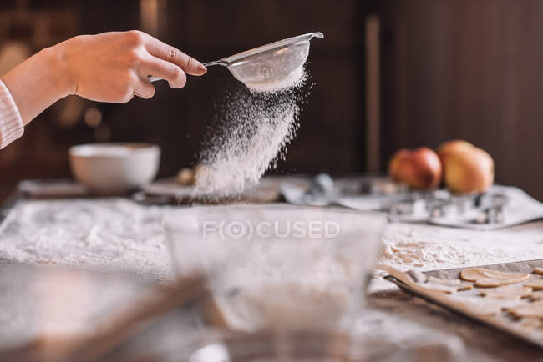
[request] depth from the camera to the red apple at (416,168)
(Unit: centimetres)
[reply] 139.4 centimetres from the camera.
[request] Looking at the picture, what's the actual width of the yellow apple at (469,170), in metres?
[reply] It measures about 0.071 metres.
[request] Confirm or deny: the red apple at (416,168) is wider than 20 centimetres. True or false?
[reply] False
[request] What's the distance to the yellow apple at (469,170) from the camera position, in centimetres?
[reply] 134.6 centimetres.
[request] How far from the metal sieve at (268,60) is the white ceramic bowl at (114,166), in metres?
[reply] Somewhere around 0.397 metres.
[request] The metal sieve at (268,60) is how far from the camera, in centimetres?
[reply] Roughly 107.1 centimetres.
